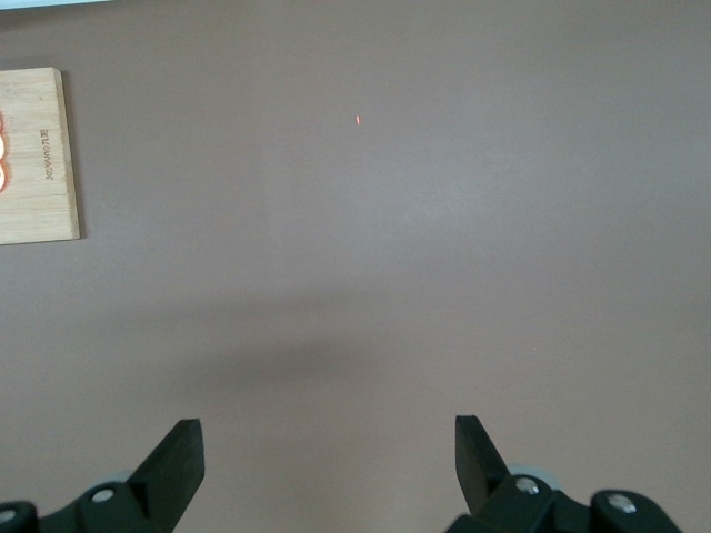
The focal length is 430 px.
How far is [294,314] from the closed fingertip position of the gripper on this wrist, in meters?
0.460

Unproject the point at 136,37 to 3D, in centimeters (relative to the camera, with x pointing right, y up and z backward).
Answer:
(-30.5, 31.8, -58.5)

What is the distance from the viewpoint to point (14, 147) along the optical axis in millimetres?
588

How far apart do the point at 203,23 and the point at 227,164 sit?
192 mm

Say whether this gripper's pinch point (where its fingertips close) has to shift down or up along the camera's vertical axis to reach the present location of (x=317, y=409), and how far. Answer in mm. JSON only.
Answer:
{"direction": "down", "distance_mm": 147}

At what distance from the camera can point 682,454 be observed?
2.045 feet

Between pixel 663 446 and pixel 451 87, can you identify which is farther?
pixel 663 446

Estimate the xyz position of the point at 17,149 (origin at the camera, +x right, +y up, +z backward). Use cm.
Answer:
(-47.1, 16.4, -58.8)

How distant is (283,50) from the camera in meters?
0.583

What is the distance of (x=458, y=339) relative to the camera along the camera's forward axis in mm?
615

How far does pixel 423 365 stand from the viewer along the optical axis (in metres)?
0.620

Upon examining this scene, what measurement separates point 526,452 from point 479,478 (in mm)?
590

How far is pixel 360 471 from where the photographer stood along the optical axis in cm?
63.6

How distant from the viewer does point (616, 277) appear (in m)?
0.602

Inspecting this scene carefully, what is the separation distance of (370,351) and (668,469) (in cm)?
47.2

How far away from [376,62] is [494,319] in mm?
392

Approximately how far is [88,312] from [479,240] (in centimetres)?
57.3

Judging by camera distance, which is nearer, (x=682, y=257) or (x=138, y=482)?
(x=138, y=482)

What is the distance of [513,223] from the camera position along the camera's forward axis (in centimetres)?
59.8

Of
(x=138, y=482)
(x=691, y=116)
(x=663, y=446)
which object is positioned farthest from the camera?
(x=663, y=446)

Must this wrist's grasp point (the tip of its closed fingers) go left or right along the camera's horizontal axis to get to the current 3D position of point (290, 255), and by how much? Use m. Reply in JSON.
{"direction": "left", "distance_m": 0.085}

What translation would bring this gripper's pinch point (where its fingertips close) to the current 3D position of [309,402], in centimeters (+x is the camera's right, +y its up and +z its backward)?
(-6.1, -13.7, -46.5)

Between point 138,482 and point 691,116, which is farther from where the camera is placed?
point 691,116

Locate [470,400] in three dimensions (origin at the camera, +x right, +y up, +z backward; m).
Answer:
(0.163, -0.192, -0.623)

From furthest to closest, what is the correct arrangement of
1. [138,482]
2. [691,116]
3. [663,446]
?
[663,446]
[691,116]
[138,482]

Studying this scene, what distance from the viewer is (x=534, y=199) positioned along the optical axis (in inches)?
23.40

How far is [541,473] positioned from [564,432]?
7.0 cm
